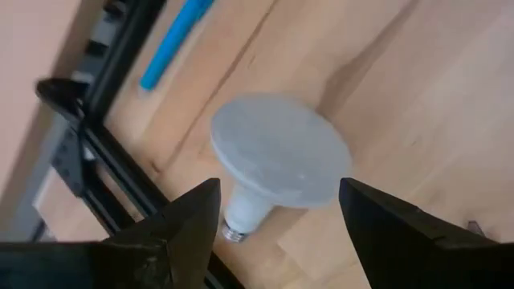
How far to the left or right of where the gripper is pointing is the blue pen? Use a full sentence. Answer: The horizontal offset in the image from the tool tip to the blue pen is 0.094 m to the left.
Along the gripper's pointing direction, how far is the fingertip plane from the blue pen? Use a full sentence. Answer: Along the gripper's pointing direction, the blue pen lies ahead of the fingertips by 0.161 m.
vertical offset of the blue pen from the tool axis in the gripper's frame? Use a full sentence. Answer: The up/down move of the end effector in its own frame that lines it up with the blue pen is 0.063 m up.
